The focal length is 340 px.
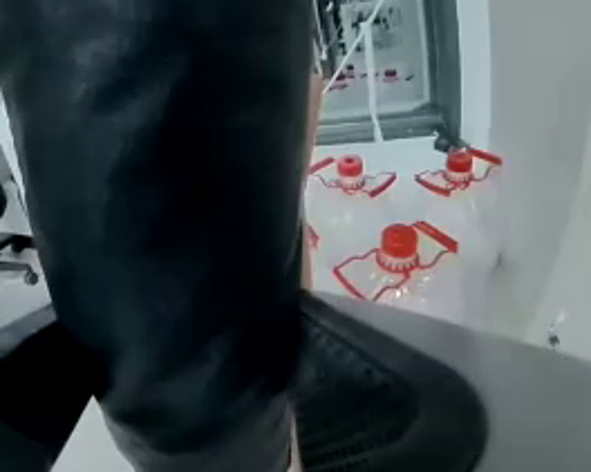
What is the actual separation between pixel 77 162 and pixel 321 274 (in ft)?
2.06

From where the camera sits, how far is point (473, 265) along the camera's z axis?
0.65m

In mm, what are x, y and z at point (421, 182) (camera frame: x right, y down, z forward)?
(308, -117, 836)

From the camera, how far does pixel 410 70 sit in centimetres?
159.5

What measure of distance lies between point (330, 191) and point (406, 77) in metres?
1.13

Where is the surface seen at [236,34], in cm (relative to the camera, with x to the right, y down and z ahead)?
(-0.9, -3.7, 5.4)

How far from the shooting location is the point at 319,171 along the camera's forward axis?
3.011ft

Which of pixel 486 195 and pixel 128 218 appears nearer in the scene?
pixel 128 218

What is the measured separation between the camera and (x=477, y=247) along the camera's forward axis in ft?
2.22

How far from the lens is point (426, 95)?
142.1 cm

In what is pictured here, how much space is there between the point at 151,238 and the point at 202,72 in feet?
0.12

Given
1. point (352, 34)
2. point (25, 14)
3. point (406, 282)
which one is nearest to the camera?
point (25, 14)

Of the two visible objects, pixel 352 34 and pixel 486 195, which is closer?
pixel 486 195

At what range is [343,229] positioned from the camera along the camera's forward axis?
748 mm

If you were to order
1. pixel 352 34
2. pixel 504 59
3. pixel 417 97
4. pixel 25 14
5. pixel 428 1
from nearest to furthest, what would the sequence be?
pixel 25 14 < pixel 504 59 < pixel 428 1 < pixel 352 34 < pixel 417 97

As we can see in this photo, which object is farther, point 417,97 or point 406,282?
point 417,97

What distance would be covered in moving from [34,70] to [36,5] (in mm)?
13

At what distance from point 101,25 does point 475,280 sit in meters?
0.69

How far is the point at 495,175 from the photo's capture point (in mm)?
824

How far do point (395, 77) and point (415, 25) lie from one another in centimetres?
28.7

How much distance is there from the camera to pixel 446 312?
577 millimetres

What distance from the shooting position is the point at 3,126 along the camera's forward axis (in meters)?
0.69

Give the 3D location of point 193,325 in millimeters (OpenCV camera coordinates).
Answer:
(-23, 22, 82)
